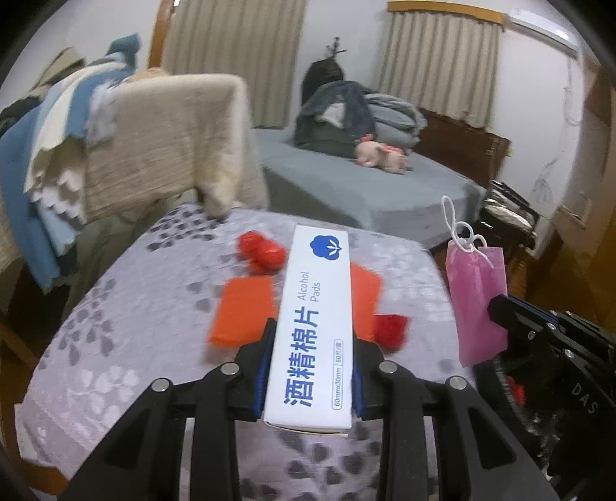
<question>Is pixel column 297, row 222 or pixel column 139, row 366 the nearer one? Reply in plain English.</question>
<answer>I'd say pixel column 139, row 366.</answer>
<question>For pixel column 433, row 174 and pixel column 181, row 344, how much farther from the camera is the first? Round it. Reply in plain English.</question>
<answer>Around 1.23 m, I think.</answer>
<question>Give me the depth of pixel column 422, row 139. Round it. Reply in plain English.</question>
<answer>Estimated at 2.14 m.</answer>
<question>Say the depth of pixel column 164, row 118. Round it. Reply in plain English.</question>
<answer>About 0.33 m.</answer>
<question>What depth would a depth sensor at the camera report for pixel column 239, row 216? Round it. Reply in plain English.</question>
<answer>It's roughly 0.46 m from the lens.</answer>
